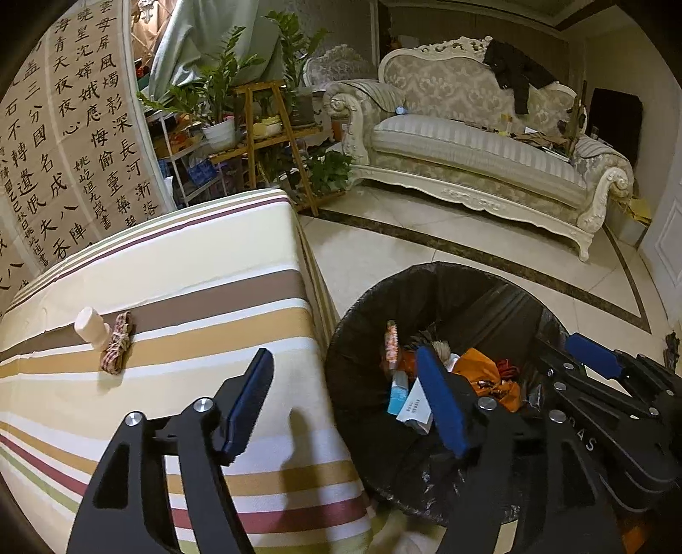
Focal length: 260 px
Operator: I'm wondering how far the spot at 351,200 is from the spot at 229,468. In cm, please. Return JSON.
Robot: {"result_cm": 153.0}
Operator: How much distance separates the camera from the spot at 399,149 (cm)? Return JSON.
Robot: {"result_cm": 124.4}
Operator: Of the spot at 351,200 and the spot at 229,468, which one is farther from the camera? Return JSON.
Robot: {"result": "spot at 351,200"}
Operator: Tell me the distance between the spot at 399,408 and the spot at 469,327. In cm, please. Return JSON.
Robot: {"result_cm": 14.7}
